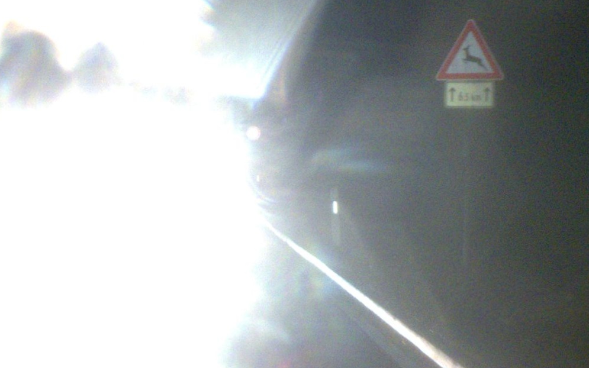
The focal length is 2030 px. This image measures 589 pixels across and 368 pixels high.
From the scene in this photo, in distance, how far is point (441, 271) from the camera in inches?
991

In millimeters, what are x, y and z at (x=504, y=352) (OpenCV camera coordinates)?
(1639, 1311, 15937)

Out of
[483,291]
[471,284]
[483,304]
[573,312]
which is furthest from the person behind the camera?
[471,284]

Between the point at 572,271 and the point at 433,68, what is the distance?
432 cm

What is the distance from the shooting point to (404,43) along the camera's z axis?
2448 cm

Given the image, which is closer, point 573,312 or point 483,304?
point 573,312

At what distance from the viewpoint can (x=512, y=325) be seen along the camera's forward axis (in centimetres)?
1759

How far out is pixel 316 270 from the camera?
2863cm

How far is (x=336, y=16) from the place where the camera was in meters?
24.4

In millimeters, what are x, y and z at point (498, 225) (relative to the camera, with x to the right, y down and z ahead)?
(2437, 497, 24442)

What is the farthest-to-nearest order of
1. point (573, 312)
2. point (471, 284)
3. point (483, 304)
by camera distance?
point (471, 284) > point (483, 304) > point (573, 312)

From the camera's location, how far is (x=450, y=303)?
20980 millimetres

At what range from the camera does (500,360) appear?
14.7m

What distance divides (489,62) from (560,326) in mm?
7793

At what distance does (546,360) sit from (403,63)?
8987 mm

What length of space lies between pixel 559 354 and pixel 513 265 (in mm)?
7701

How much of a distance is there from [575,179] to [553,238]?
10.6ft

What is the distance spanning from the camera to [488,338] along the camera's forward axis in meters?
17.1

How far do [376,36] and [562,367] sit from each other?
30.9 ft

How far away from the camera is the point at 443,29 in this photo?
966 inches

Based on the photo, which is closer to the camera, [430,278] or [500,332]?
[500,332]

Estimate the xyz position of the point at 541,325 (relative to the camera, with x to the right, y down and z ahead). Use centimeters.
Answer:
(209, 119, 1730)
